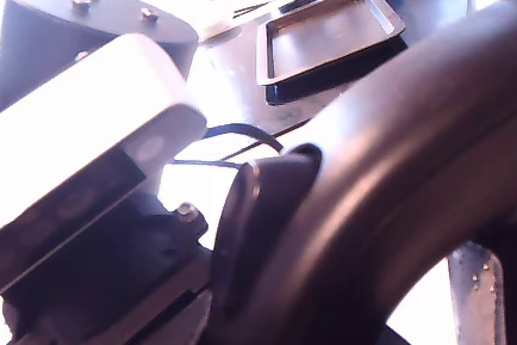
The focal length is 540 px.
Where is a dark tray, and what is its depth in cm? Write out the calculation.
Pixel: (322, 34)
Edges: (258, 59), (389, 7)
Span in pixels = √((389 - 258)² + (59 - 7)²) = 141 px
Actual span ≈ 22.3 cm
Depth = focal length × actual span / span in pixels = 540 × 22.3 / 141 = 85.4 cm
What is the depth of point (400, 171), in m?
0.079
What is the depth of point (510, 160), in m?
0.082
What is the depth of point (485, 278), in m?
0.106
